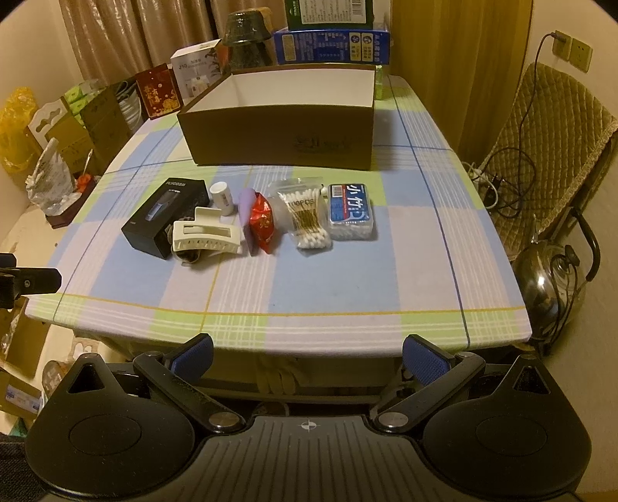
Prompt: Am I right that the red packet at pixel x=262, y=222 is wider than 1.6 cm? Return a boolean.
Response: True

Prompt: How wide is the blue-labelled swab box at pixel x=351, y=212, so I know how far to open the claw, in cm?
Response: Around 5.6 cm, I'd say.

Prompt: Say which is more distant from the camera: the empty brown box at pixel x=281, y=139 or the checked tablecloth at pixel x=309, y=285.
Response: Farther: the empty brown box

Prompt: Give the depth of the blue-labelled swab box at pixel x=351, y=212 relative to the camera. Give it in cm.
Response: About 36.0 cm from the camera.

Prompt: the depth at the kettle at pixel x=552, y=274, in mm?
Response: 473 mm, roughly.

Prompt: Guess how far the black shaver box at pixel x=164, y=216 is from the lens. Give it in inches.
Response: I'd estimate 14.6 in.

